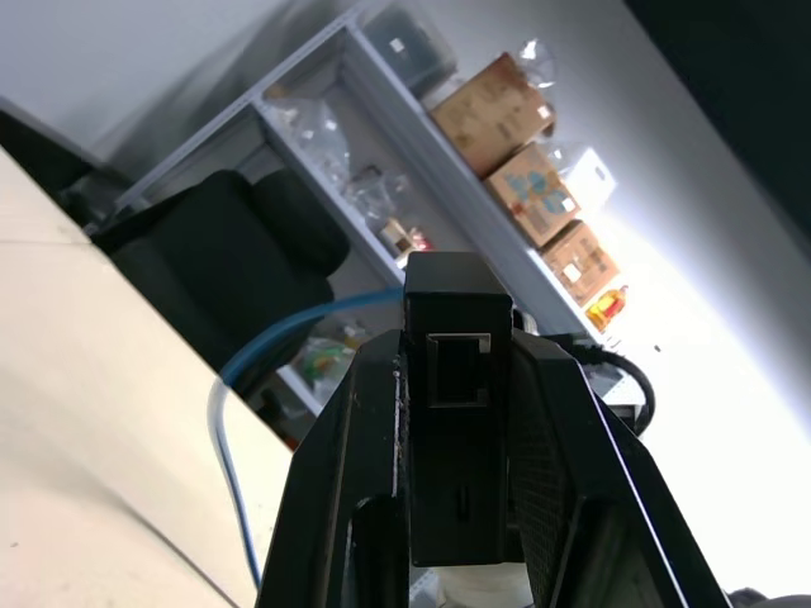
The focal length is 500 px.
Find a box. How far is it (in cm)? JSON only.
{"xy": [456, 430], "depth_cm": 9.4}
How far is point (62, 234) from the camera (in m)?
0.56
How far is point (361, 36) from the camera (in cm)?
148.7
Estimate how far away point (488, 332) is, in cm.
9.1
